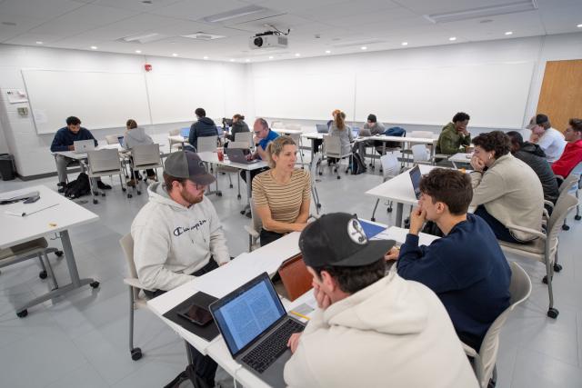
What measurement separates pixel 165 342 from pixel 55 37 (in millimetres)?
6346

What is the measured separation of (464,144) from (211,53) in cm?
673

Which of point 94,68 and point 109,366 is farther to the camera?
point 94,68

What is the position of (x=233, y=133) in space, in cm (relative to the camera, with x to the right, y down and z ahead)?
(-126, -133, 698)

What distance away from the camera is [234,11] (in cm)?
434

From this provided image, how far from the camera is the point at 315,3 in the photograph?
12.8 feet

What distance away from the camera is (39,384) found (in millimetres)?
2012

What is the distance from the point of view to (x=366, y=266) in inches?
34.2

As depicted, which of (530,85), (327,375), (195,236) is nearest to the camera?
(327,375)

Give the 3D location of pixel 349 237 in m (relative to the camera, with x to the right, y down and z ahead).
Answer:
(0.16, 0.12, 0.90)

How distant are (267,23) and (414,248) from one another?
185 inches

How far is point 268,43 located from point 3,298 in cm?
499

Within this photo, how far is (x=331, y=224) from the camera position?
924mm

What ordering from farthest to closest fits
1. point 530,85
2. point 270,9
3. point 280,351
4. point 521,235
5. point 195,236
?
point 530,85, point 270,9, point 521,235, point 195,236, point 280,351

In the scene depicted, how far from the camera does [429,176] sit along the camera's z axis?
163 cm

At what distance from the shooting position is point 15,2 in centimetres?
357

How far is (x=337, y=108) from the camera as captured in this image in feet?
34.0

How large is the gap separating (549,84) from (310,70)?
21.3 feet

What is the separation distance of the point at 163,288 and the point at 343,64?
382 inches

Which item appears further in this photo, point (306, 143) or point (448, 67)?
point (306, 143)

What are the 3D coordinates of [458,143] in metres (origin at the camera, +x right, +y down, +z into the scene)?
(2.85, -0.86, 5.45)

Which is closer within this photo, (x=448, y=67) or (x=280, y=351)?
(x=280, y=351)

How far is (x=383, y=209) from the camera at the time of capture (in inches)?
195
